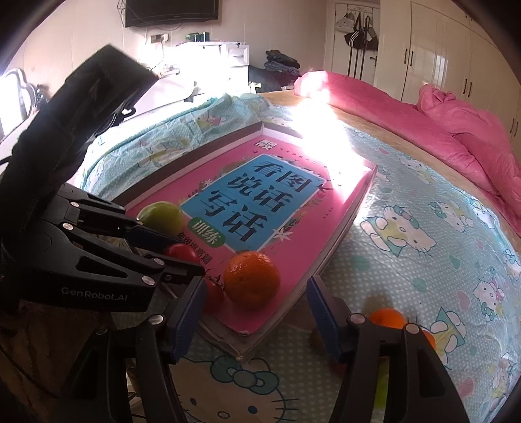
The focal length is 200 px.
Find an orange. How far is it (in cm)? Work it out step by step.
Position in the image: (252, 278)
Opposite edges: (234, 256), (267, 303)
Size in the image = √((267 - 234)² + (303 - 256)²) = 57 px
Real size ≈ 4.1 cm
Distance from the camera = focal length · real size / size in the image = 200 · 4.1 / 57 = 14.4 cm
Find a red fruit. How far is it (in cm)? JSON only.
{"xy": [181, 252], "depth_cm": 15.0}
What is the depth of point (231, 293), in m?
0.135
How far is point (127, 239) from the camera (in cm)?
13.6
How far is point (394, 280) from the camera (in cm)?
16.7
